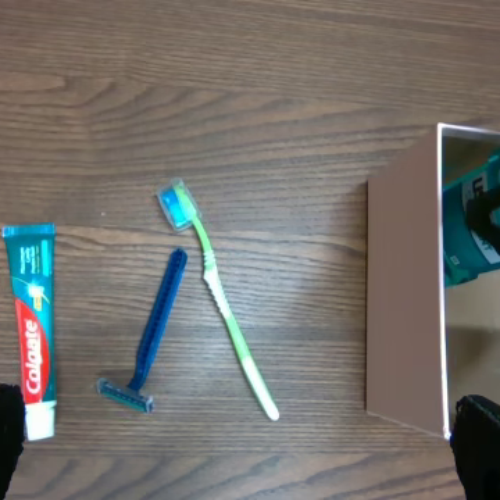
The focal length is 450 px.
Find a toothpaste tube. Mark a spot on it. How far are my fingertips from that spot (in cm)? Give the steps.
Where the fingertips would meet: pixel (231, 411), depth: about 9.5 cm
Toothpaste tube: pixel (29, 240), depth: about 31.8 cm
Forward = object depth - fingertip depth = 31.8 - 9.5 = 22.3 cm
Right of the fingertips: about -14.5 cm
Down from the fingertips: about -4.1 cm
Total distance = sqrt(forward^2 + right^2 + down^2) = sqrt(22.3^2 + (-14.5)^2 + (-4.1)^2) = 26.9 cm
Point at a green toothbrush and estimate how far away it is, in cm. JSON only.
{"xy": [177, 202], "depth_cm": 33.6}
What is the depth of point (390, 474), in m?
0.330
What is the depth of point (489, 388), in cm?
35.4
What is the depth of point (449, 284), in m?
0.341
